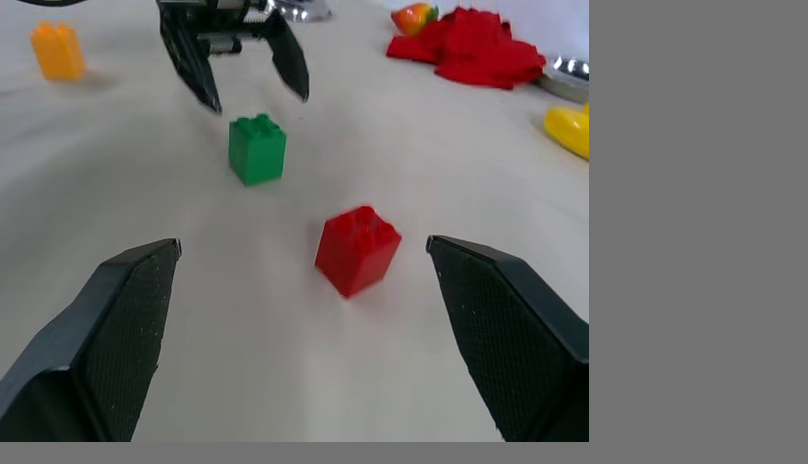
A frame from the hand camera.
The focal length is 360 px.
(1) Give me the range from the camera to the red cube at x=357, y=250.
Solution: 189 millimeters
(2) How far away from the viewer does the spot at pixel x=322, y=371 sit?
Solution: 178 millimeters
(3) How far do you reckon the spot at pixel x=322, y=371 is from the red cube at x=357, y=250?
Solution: 63 millimeters
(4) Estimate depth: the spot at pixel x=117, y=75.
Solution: 385 millimeters
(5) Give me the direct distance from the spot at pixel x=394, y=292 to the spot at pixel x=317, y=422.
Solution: 92 millimeters
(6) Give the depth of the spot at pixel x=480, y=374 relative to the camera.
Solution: 77 millimeters
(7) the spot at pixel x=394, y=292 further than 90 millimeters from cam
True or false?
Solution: true
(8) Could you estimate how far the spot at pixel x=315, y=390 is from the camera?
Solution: 170 millimeters
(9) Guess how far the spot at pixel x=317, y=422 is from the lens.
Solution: 159 millimeters
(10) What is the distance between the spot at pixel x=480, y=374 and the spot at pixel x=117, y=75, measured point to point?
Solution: 425 millimeters
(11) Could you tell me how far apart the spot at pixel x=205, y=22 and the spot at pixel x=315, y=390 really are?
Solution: 251 millimeters
